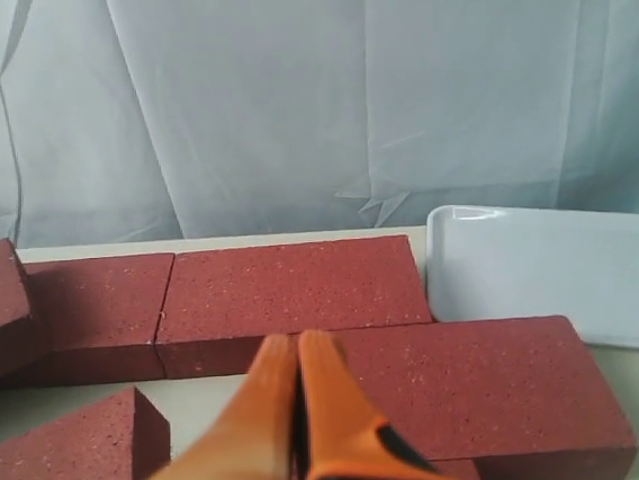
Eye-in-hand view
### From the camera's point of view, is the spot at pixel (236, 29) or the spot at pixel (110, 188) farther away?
spot at pixel (110, 188)

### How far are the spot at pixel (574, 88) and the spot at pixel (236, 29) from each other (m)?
0.350

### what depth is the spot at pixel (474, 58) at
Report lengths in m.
0.561

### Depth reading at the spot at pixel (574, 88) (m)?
0.581

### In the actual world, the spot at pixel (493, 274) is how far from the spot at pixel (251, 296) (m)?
0.254

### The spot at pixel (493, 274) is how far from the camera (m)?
0.583

